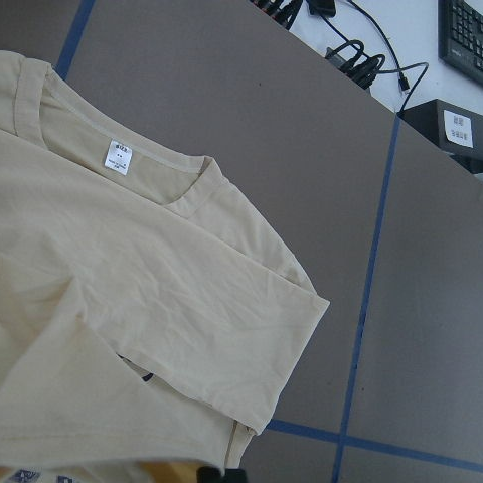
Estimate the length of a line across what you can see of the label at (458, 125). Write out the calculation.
Physical span ≈ 4.9 cm
Edge pixels: (458, 114), (458, 143)
Span in pixels = 143 − 114 = 29 px
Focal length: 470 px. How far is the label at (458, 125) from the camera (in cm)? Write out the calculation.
Distance = focal length × physical span / span in pixels = 470 × 4.9 / 29 = 79.4 cm
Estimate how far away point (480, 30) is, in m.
0.912
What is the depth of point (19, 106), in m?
0.348
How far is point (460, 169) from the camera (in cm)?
67.9
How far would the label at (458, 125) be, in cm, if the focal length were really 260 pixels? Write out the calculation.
Distance = focal length × physical span / span in pixels = 260 × 4.9 / 29 = 43.9 cm
